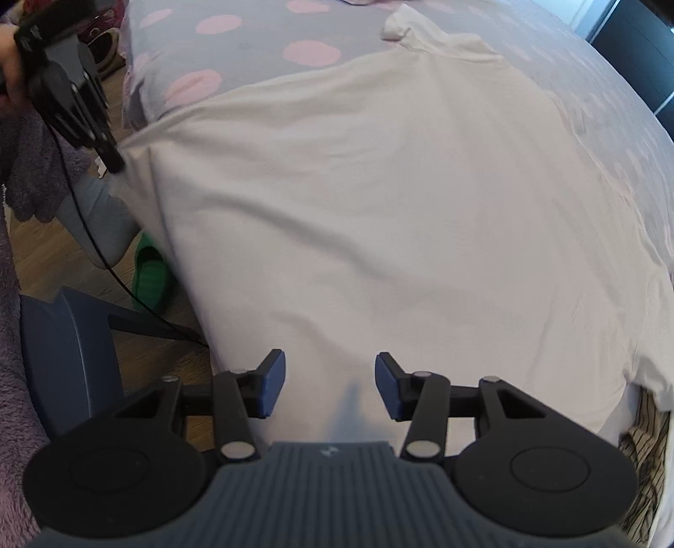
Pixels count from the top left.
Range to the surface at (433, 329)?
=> about 21.9 centimeters
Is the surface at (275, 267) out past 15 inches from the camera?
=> no
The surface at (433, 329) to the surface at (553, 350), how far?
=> about 12.9 centimeters
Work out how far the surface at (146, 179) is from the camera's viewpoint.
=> about 25.7 centimeters
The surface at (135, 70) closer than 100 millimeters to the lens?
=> no
